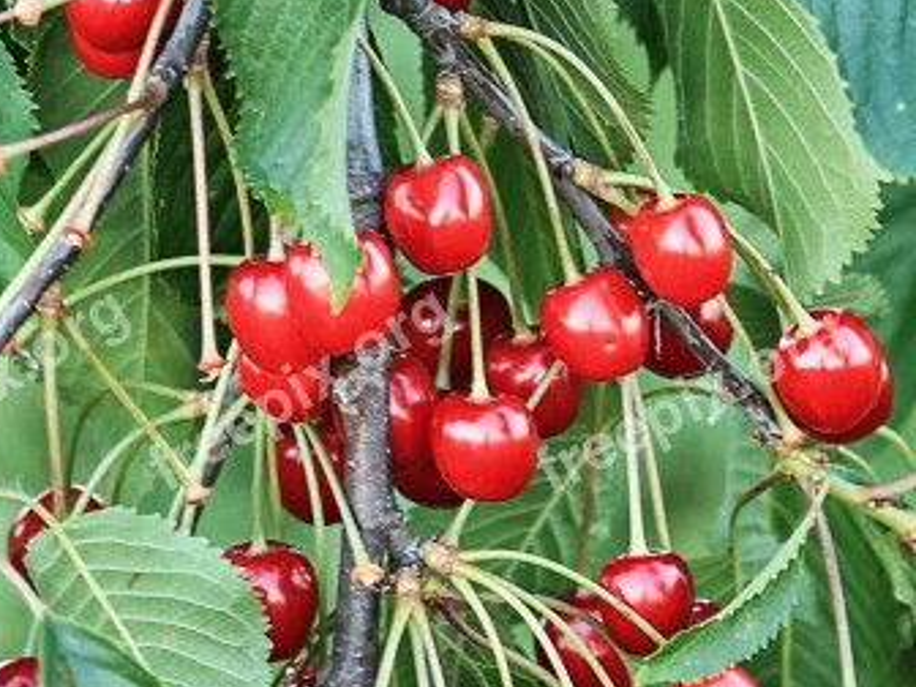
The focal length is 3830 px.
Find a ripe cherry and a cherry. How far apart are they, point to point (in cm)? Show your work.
Ripe cherry: at (353, 309), depth ≈ 62.5 cm
Cherry: at (830, 372), depth ≈ 65.3 cm
Gap across the image ≈ 8.2 cm
Depth gap = 65.3 - 62.5 = 2.8 cm
Distance = √(gap across the image² + depth gap²) = √(8.2² + 2.8²) = 8.7 cm
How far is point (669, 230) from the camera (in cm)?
64.4
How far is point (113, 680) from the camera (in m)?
0.582
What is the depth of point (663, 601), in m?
0.679
